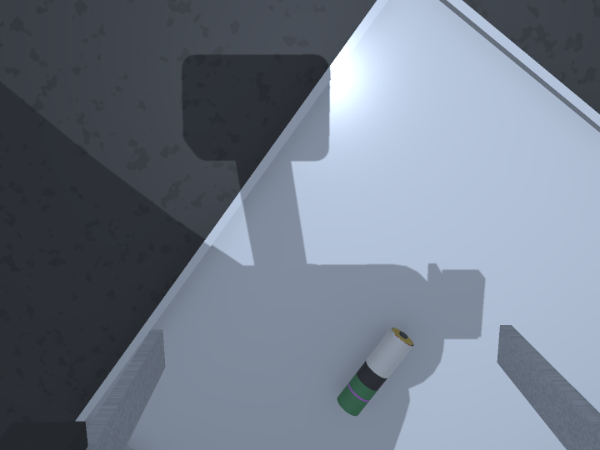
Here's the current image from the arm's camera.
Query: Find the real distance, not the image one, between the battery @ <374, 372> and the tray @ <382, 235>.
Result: approx. 71 mm
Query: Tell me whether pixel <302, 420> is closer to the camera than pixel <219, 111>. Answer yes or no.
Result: no
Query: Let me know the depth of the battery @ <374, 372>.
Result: approx. 274 mm
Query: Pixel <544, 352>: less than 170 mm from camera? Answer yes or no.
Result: no
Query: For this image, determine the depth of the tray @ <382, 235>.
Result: approx. 270 mm
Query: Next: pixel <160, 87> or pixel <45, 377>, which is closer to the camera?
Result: pixel <160, 87>
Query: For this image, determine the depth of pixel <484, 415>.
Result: approx. 295 mm
